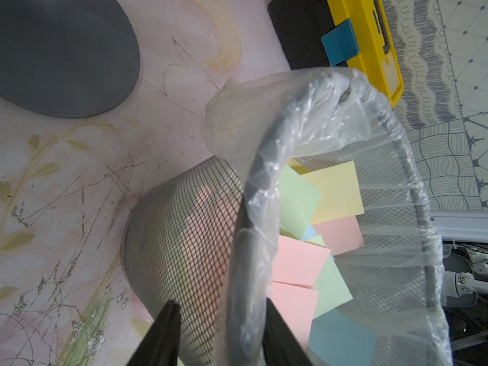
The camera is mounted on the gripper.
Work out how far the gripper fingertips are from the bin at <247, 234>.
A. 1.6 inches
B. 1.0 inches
A
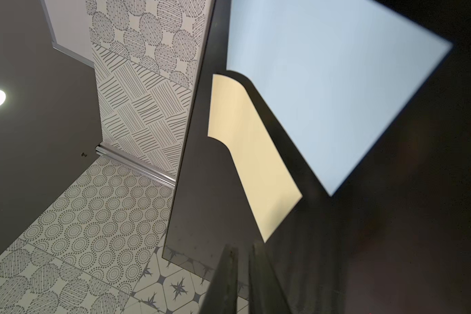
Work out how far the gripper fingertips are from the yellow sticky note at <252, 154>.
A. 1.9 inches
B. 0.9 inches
A
